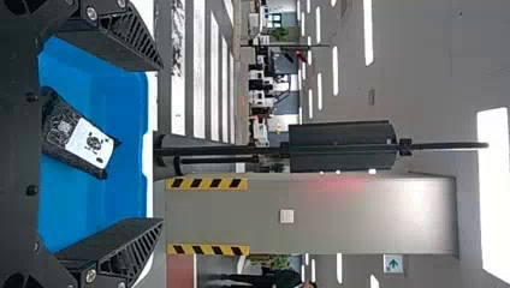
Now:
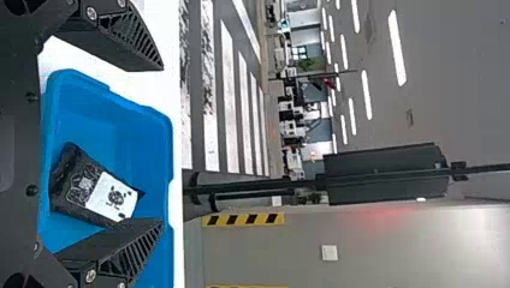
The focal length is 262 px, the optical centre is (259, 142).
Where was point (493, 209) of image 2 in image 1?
[429, 182]
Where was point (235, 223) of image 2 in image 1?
[199, 187]
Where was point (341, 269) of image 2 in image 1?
[296, 231]
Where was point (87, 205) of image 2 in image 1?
[66, 147]
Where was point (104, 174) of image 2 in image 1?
[81, 120]
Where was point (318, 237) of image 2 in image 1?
[278, 202]
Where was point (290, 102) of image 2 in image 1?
[260, 71]
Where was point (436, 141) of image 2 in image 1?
[390, 119]
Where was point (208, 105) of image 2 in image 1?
[177, 66]
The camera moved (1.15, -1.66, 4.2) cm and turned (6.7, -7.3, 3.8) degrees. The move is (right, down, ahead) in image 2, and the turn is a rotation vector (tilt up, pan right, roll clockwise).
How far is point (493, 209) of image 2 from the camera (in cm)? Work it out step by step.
Match in image 1: (429, 182)
Lens distortion: small
Corrected for the turn = (429, 182) rotated by (-6.7, 7.3, -3.8) degrees = (490, 206)
Parallax in x = 490 - 493 = -3 px, too small to triangulate
Depth by eye ≈ 206.0 cm
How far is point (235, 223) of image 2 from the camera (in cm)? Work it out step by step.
Match in image 1: (199, 187)
Lens distortion: small
Corrected for the turn = (199, 187) rotated by (-6.7, 7.3, -3.8) degrees = (236, 221)
Parallax in y = 221 - 223 = -2 px, too small to triangulate
Depth by eye ≈ 243.9 cm
